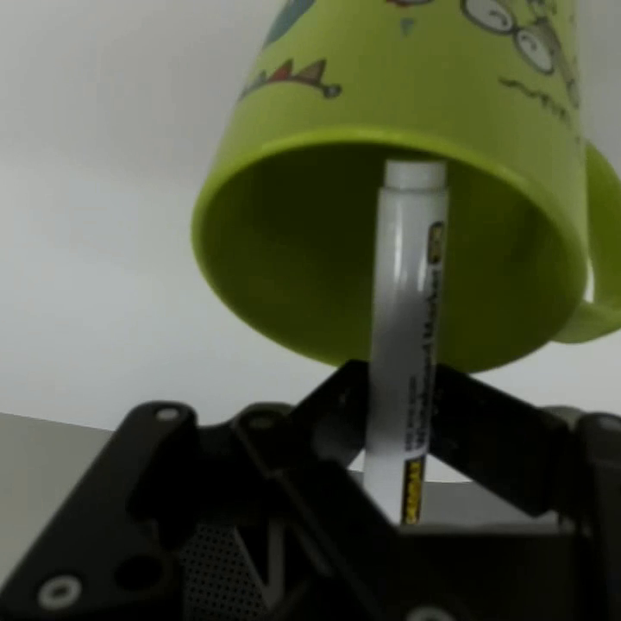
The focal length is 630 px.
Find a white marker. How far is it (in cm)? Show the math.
Position in the image: (409, 293)
Edge pixels: (371, 340), (434, 344)
Size in the image = √((434 - 371)² + (344 - 340)²) = 63 px
True size ≈ 1.4 cm
Depth = focal length × true size / size in the image = 630 × 1.4 / 63 = 14.0 cm
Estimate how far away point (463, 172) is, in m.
0.189
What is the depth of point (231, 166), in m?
0.123
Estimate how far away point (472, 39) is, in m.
0.122
